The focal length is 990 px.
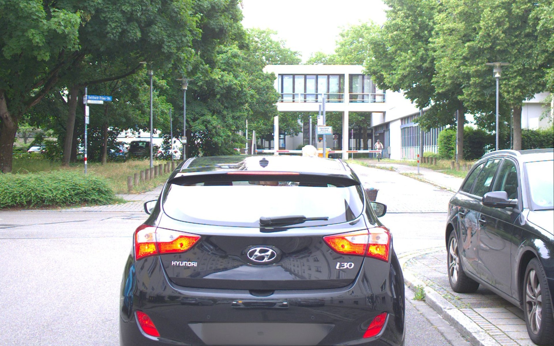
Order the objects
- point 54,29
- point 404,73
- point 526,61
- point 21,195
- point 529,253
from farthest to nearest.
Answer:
point 404,73 > point 526,61 > point 54,29 > point 21,195 > point 529,253

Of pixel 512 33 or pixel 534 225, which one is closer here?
pixel 534 225

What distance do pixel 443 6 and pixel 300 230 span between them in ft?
139

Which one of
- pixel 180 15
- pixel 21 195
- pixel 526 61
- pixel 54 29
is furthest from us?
pixel 526 61

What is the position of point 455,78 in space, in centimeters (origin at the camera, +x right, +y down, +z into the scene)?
(842, -422, 4615)

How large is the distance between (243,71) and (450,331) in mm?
52609

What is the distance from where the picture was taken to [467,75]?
4431 cm

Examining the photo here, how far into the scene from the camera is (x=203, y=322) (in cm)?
567

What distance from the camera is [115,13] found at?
29.7 m

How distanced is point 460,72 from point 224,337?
40.5m

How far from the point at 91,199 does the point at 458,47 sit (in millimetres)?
25262

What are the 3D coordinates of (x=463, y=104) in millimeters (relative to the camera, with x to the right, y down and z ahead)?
(10045, -3447, 52785)

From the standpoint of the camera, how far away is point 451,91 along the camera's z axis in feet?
153

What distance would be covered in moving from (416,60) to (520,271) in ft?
135

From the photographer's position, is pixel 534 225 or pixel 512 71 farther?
pixel 512 71

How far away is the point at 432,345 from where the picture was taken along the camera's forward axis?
7.80m

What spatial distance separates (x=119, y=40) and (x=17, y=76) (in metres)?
10.3

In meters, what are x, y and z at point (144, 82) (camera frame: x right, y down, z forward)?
(-6.36, -4.20, 48.11)

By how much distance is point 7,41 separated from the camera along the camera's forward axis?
30114mm

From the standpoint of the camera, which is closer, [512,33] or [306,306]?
[306,306]

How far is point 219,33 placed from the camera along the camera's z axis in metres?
37.3

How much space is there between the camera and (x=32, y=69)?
33.7 m

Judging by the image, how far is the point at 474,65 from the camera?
4442 cm
